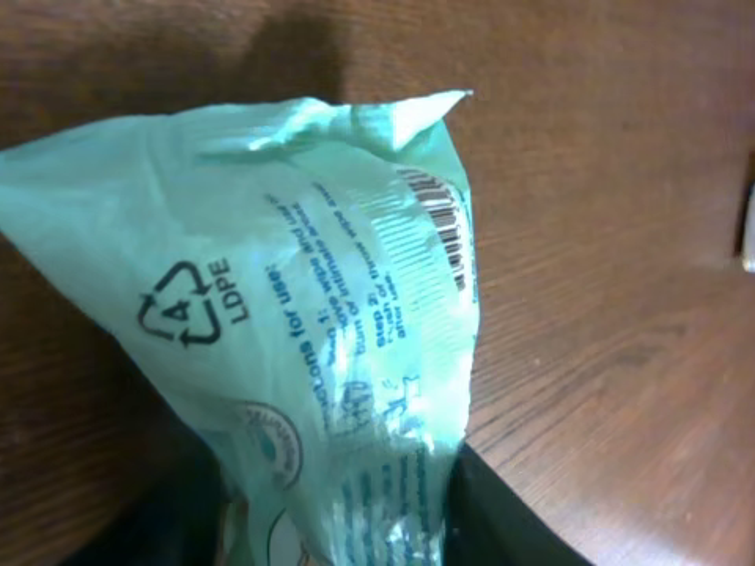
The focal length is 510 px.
To stop the teal packet at (246, 230) from being pushed sideways into the barcode at (434, 195), which side of the teal packet at (246, 230) should a stopper go on, right or left, as the camera sees it?
1) right
2) left
-> 1) right
Reading the photo right to left like a line of Arabic text, do you come to the teal packet at (246, 230) before or after the photo's centre?
1) before
2) after
-> 2) after
